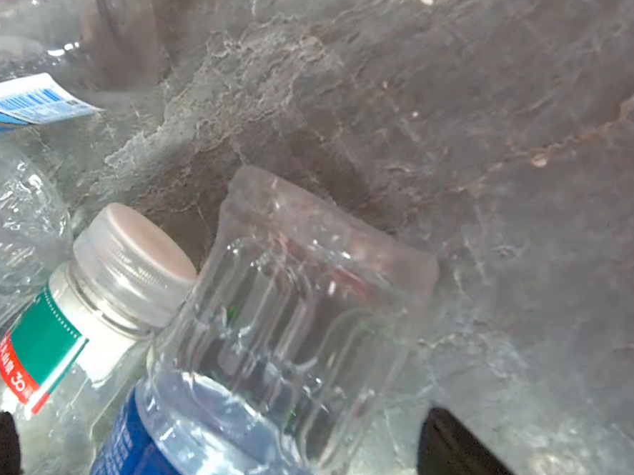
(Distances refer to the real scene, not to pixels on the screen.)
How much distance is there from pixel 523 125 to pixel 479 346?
0.229 ft

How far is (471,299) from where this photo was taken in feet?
0.585

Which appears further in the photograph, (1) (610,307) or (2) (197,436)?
(1) (610,307)

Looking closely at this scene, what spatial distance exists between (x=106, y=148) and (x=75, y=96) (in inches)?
1.77

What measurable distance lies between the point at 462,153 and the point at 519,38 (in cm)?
4.1

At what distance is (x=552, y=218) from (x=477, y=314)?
38 mm

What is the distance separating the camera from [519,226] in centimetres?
17.6

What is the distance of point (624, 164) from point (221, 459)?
148 millimetres

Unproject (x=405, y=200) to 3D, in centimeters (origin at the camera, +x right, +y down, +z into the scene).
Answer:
(2.9, -1.3, 17.8)

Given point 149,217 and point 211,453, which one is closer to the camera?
point 211,453

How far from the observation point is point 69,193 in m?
0.186

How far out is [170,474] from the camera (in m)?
0.122

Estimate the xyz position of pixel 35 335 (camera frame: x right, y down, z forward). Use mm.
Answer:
(-86, 28, 138)

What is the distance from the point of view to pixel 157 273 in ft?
0.470

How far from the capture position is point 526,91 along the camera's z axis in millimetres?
175

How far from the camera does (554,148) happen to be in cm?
17.5

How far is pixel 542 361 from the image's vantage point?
17.7 cm

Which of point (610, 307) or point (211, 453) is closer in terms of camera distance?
point (211, 453)

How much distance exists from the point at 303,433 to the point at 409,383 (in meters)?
0.061

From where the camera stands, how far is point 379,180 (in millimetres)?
179

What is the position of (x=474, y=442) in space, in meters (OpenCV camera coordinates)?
(0.025, 0.031, 0.094)
